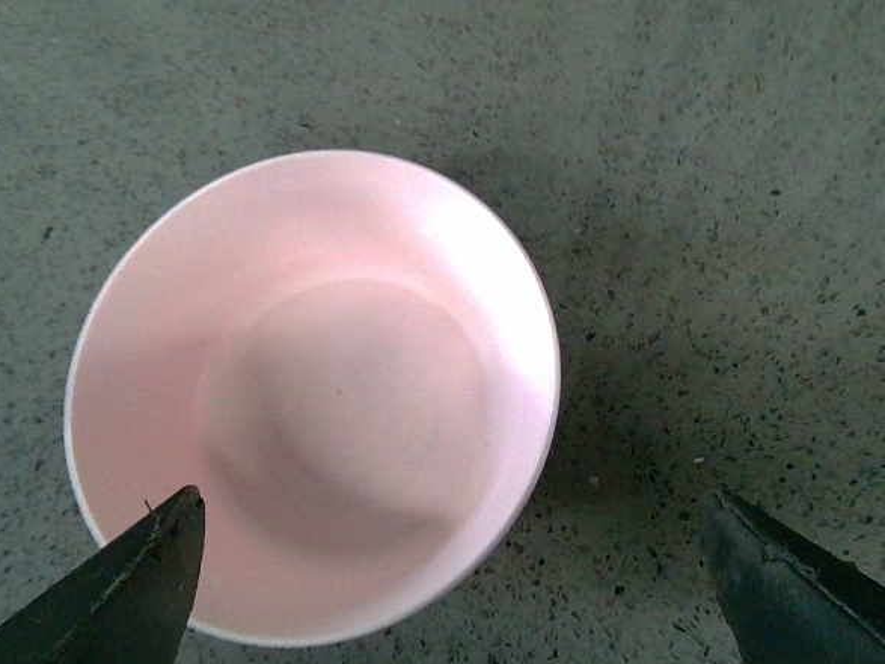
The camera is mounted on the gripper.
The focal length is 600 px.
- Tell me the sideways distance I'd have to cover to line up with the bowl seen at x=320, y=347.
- Left by 3.4 cm.
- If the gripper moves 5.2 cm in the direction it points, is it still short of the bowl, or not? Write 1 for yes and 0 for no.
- 1
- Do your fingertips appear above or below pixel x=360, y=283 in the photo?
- Below.
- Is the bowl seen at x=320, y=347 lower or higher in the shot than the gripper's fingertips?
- Higher.
